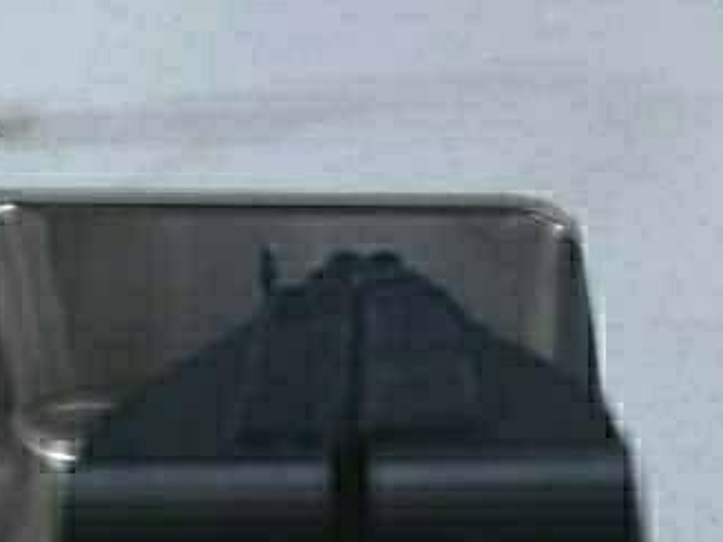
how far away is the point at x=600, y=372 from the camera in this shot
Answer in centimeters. Looks like 67.2 centimeters.
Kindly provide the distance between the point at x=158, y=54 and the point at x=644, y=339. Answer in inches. The distance is about 16.4 inches.
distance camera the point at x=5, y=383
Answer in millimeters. About 803 millimeters.
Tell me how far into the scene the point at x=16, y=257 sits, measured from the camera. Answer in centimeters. About 79.5 centimeters.
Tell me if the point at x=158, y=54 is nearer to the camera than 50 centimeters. No.
